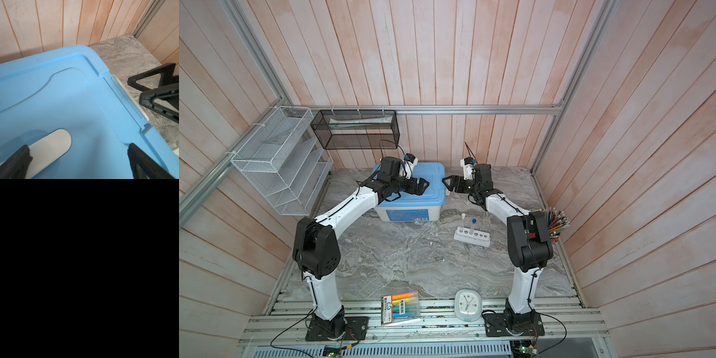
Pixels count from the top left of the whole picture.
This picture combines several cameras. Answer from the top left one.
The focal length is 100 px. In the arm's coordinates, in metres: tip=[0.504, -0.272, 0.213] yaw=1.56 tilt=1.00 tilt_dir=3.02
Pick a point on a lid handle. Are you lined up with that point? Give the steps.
Lid handle: pixel (52, 148)
Going straight down, the gripper lands at: (74, 151)
Error right in the image ≈ -0.023 m
Error up in the image ≈ 0.002 m
Image right, in the arm's axes = (cos(yaw), sin(yaw)) = (cos(1.56), sin(1.56)) = (0.011, 1.000)
Image up, in the arm's axes = (-sin(yaw), cos(yaw)) = (-1.000, 0.011)
Move = error right × image right + error up × image up = -0.023 × (0.011, 1.000) + 0.002 × (-1.000, 0.011) = (-0.002, -0.023) m
New position = tip + move = (0.504, -0.272) + (-0.002, -0.023) = (0.502, -0.295) m
Distance to move = √((-0.002)² + (-0.023)²) = 0.023 m
Lined up (within 0.02 m)? 0.023 ≥ 0.02, so no
